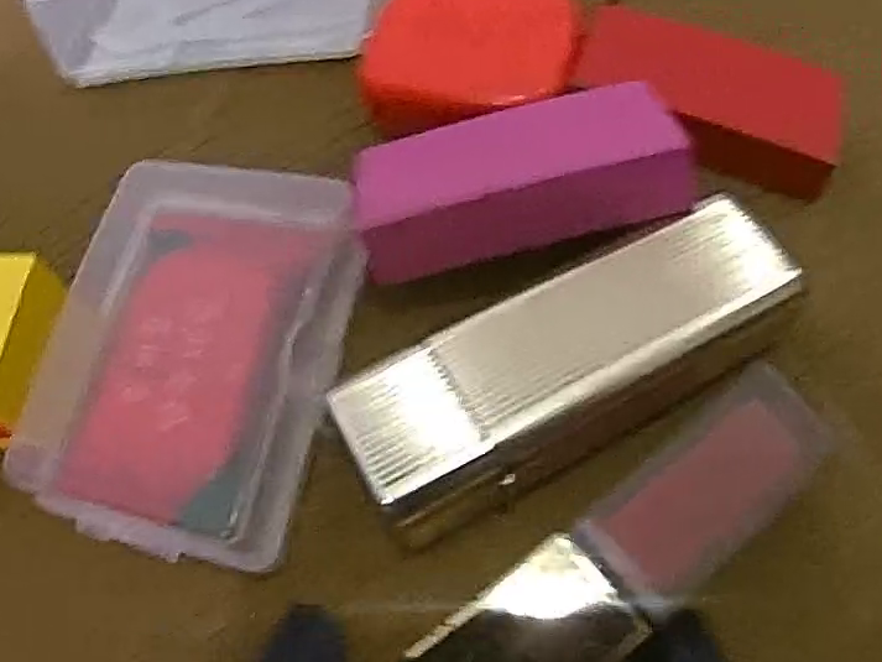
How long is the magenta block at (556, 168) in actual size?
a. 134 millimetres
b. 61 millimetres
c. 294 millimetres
b
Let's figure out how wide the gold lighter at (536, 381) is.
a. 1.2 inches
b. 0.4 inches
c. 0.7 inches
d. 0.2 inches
a
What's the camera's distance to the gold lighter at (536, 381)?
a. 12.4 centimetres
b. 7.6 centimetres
a
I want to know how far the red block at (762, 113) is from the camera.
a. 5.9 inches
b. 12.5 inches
a
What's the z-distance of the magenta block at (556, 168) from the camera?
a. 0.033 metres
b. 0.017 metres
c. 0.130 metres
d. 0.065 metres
c
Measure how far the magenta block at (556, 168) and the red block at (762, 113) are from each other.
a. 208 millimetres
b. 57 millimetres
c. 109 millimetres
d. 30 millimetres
b
